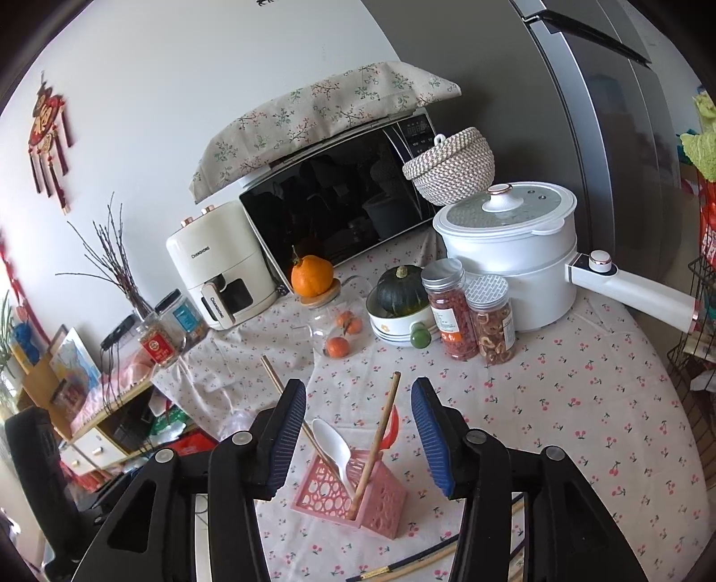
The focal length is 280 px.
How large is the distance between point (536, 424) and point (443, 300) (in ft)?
0.650

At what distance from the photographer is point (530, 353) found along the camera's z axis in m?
0.341

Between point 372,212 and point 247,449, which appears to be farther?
point 372,212

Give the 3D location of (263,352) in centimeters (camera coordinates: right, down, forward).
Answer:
(-24.5, 9.4, 66.7)

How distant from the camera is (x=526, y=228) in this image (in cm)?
26.6

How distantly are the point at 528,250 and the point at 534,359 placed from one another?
0.153 metres

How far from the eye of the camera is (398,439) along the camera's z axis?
33.4 centimetres

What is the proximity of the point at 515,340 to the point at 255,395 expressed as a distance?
0.632 m

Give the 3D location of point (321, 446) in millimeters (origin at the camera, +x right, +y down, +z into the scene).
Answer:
(-37, 127, 244)

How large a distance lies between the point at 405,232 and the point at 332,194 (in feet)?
0.604

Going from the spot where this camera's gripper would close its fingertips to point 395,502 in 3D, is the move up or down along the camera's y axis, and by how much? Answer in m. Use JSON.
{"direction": "down", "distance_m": 0.160}

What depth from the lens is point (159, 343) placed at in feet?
1.998

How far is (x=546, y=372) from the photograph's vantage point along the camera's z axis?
303mm

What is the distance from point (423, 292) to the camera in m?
0.442

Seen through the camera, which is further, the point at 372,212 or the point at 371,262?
the point at 371,262

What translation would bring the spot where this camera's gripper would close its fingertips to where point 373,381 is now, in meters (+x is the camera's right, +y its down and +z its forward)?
(0.020, 0.071, 0.310)

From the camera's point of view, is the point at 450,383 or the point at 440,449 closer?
the point at 440,449

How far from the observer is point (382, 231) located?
59.1cm

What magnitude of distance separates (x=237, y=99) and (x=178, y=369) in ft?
2.738

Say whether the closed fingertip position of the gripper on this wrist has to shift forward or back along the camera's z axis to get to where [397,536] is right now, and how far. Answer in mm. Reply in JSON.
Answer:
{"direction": "forward", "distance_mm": 96}

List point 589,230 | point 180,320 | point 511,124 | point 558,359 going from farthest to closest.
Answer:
point 180,320
point 511,124
point 589,230
point 558,359

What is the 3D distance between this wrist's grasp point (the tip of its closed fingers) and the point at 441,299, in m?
0.246

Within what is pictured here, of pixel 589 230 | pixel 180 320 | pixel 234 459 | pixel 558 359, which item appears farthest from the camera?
pixel 180 320

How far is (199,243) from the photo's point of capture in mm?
547

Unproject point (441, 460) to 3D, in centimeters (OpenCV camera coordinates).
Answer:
(2.5, 4.4, 7.3)

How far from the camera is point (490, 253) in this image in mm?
312

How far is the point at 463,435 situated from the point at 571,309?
0.418m
